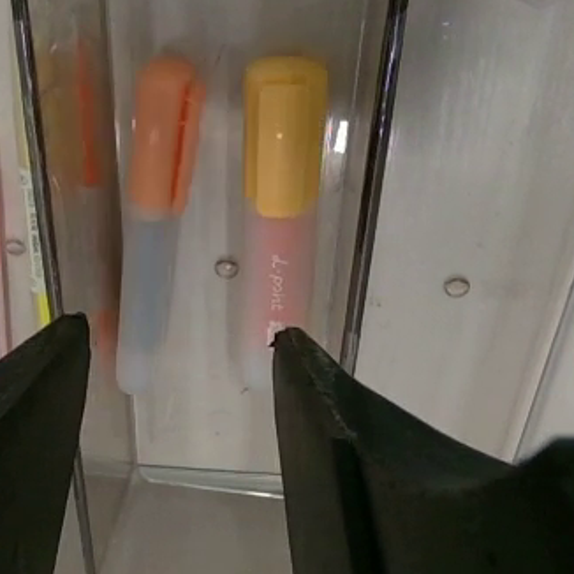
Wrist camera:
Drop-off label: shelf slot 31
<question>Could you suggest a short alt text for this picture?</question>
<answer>Dark gripper jaws reach toward capped pens in a clear plastic compartment.</answer>
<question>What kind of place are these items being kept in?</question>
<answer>They are in a clear plastic compartment with see-through dividers and a pale base.</answer>
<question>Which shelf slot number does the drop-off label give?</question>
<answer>Slot 31</answer>
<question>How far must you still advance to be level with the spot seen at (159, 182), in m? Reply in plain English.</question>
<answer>Roughly 0.073 m.</answer>
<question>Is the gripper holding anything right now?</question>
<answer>No, its dark jaws are open and don't appear to be holding anything.</answer>
